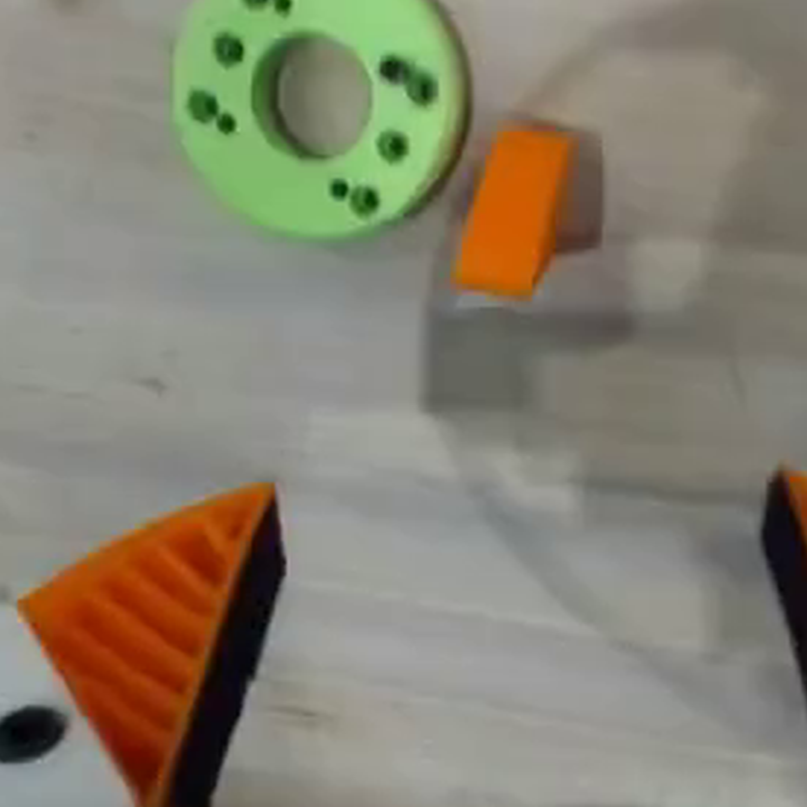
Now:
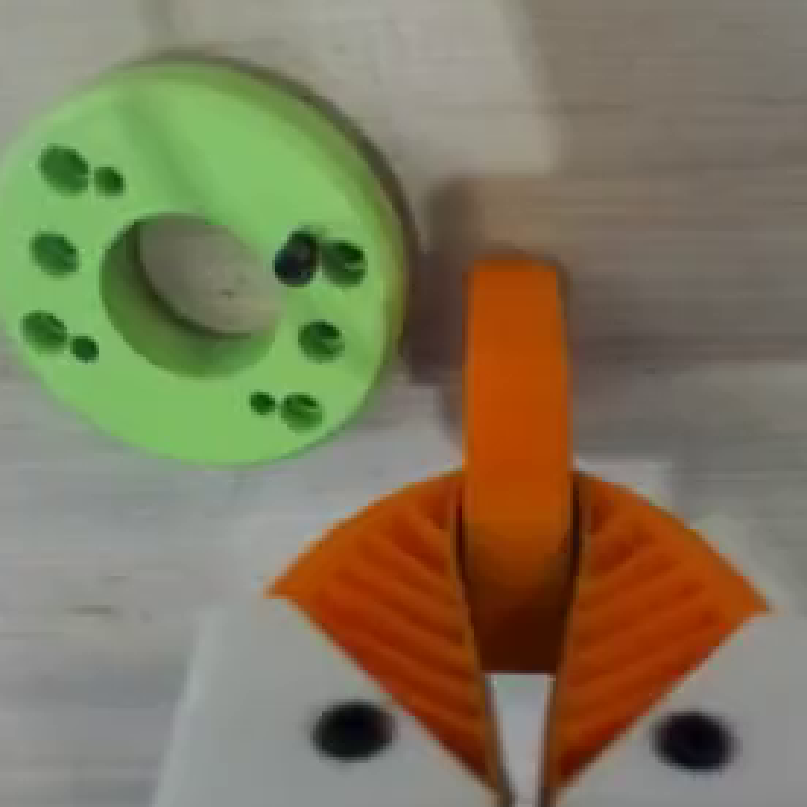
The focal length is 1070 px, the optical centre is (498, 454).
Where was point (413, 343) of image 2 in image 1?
[455, 192]
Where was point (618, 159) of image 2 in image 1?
[619, 67]
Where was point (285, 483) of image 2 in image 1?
[330, 289]
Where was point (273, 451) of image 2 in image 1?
[337, 229]
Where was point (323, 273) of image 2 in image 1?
[407, 90]
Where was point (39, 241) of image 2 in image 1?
[221, 38]
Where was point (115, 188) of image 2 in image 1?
[284, 8]
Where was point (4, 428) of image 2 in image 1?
[133, 205]
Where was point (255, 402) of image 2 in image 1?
[335, 187]
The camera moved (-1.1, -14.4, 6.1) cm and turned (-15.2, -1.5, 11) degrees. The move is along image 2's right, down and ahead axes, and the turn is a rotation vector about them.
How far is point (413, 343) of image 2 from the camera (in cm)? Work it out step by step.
In image 1: (455, 192)
Lens distortion: small
Without the rotation = (455, 192) rotated by (15.2, 1.5, -11) degrees = (396, -123)
Parallax in y = -123 - 343 = -466 px
Pixels from centre = -123 - 454 = -577 px
Depth = (focal length * move down - pixels from centre * move ahead) / parallax = (1070 * (-14.4) - (-577) * 6.1) / (-466) = (-15408 - (-3519.7)) / (-466) = -11888.3 / (-466) = 25.5 cm
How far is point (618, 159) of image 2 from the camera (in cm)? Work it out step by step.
In image 1: (619, 67)
Lens distortion: small
Without the rotation = (619, 67) rotated by (15.2, 1.5, -11) degrees = (550, -320)
Parallax in y = -320 - 159 = -479 px
Pixels from centre = -320 - 454 = -774 px
Depth = (focal length * move down - pixels from centre * move ahead) / parallax = (1070 * (-14.4) - (-774) * 6.1) / (-479) = (-15408 - (-4721.4)) / (-479) = -10686.6 / (-479) = 22.3 cm
